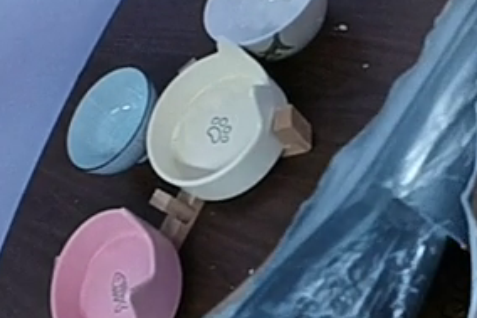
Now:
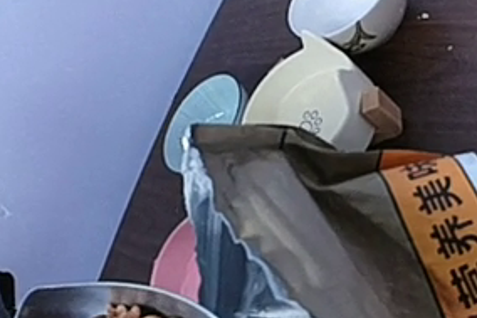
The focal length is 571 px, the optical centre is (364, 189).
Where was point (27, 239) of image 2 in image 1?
out of view
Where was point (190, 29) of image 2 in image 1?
[98, 4]
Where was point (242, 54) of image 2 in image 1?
[151, 41]
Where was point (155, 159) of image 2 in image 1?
[56, 145]
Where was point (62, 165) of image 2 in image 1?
out of view
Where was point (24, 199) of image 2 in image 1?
out of view
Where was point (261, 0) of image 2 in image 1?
out of view
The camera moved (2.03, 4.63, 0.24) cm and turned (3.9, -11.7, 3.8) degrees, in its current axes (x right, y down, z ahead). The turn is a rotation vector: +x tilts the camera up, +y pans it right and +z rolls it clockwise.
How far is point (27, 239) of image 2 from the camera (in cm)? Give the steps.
Match in image 1: out of view, so can't triangulate
Estimated depth ~ 62.6 cm
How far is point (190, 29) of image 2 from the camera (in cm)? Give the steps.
Match in image 1: (98, 4)
Lens distortion: too large to triangulate
Estimated depth ~ 78.9 cm
